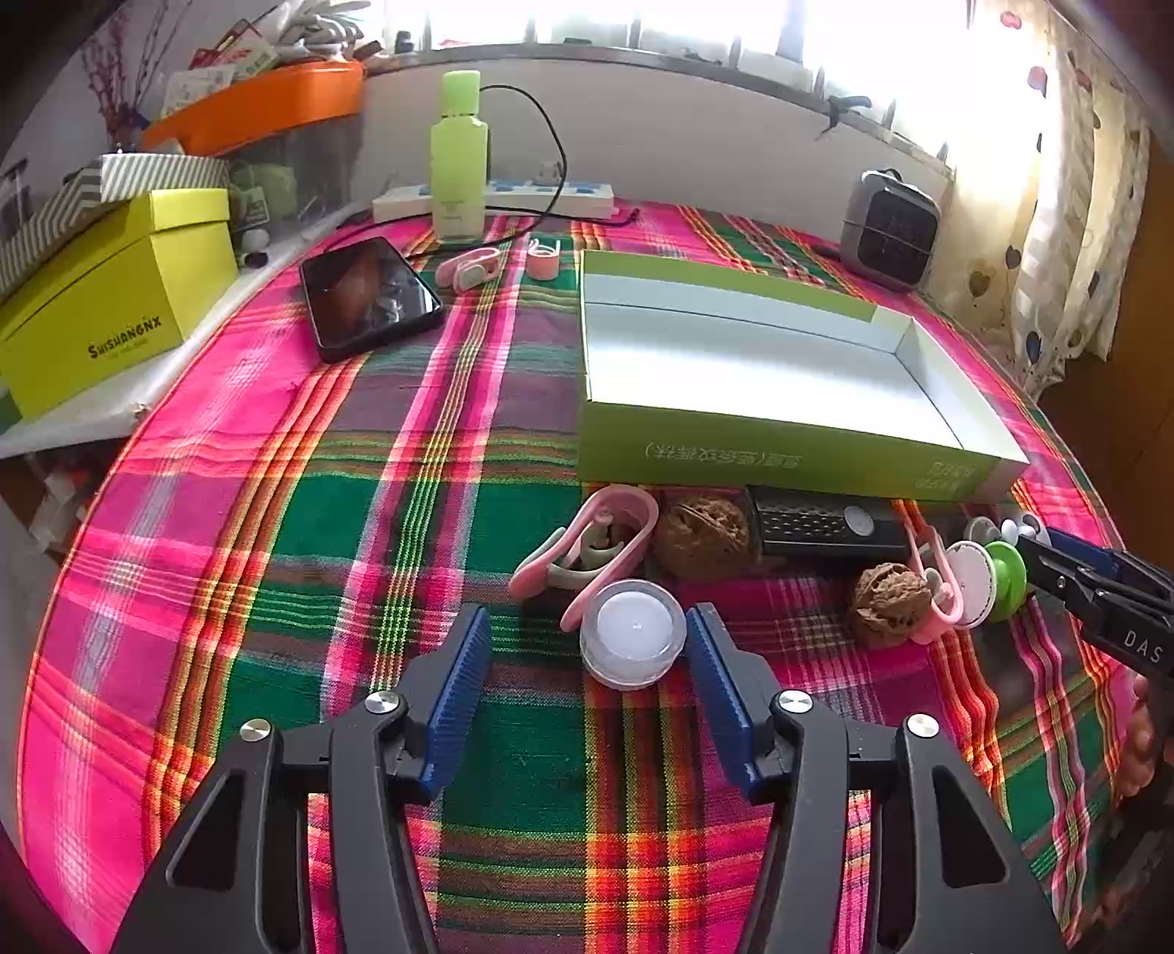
To get to the empty green-and-white box near 793,455, must the phone near 367,297 move right or left in the picture?
a) left b) right
Answer: b
I need the phone near 367,297 at the white lid near 633,633. Do I move it left or right in the picture?
a) right b) left
Answer: a
Quick one: in the image, is the empty green-and-white box near 793,455 right of the green bottle near 459,161 or left of it?
a) left b) right
Answer: b
Is the pink clip near 610,536 found to the left or right of the phone near 367,297 in this wrist-cam image?
a) left b) right
Answer: b
Horizontally in the photo, is the path from the power strip near 514,198 to the empty green-and-white box near 793,455 to the right or to the left?
a) right b) left
Answer: a
